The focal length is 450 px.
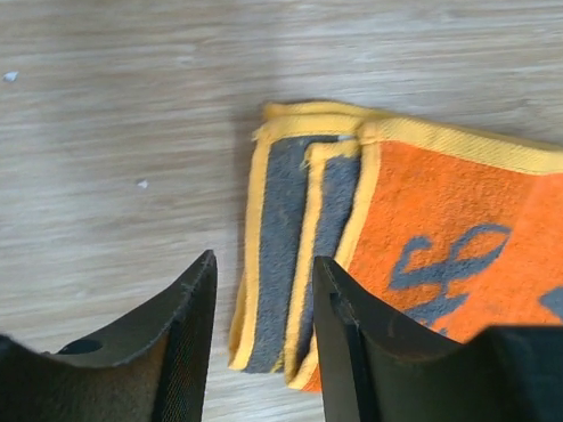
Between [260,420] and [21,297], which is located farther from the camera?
[260,420]

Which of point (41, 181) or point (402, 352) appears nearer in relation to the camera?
point (402, 352)

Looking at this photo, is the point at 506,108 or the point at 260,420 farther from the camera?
the point at 260,420

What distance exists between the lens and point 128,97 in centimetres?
17.0

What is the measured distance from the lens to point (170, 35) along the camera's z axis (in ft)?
0.545

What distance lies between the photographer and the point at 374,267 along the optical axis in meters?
0.211

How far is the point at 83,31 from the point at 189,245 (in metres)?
0.093

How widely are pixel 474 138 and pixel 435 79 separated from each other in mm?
32

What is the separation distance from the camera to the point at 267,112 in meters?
0.180

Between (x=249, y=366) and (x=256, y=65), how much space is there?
14.1cm

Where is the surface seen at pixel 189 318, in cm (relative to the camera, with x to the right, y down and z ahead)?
(-1.9, 2.3, 9.4)

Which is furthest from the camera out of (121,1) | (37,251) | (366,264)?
(366,264)

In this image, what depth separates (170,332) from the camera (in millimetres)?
83

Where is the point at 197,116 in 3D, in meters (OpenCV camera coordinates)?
(-0.033, -0.037, 0.178)

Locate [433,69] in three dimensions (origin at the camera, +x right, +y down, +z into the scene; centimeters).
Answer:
(6.5, -6.0, 19.0)

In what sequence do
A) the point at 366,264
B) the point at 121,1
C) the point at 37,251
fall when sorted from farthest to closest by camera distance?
the point at 366,264
the point at 37,251
the point at 121,1

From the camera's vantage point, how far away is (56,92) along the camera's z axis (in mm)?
165

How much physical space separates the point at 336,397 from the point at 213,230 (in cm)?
11.3

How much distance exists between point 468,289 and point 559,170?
7.0 cm

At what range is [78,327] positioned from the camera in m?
0.197

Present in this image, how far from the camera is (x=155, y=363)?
6.6cm

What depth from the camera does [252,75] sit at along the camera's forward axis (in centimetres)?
17.7

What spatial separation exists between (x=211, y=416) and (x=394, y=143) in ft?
0.532
